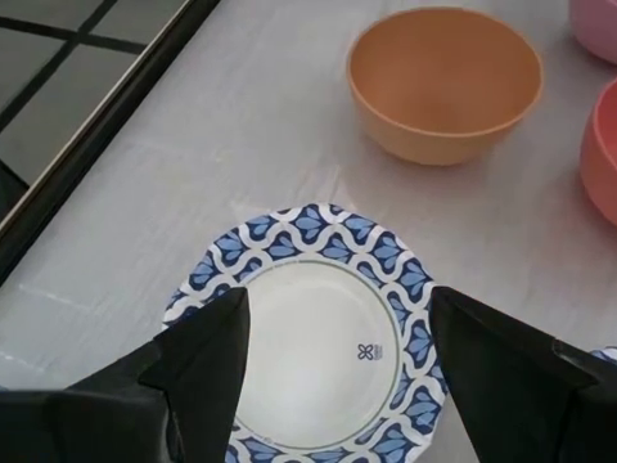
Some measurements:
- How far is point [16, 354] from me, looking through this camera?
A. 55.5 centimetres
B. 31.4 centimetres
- B.
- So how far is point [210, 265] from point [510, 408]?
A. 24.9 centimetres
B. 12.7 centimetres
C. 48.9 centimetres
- A.
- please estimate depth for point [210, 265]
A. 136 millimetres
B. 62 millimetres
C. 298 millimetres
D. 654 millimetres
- C.
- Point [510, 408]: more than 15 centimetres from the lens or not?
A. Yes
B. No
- B.
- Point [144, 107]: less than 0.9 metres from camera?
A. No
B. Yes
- B.
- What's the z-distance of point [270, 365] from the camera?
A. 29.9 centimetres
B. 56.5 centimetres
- A.
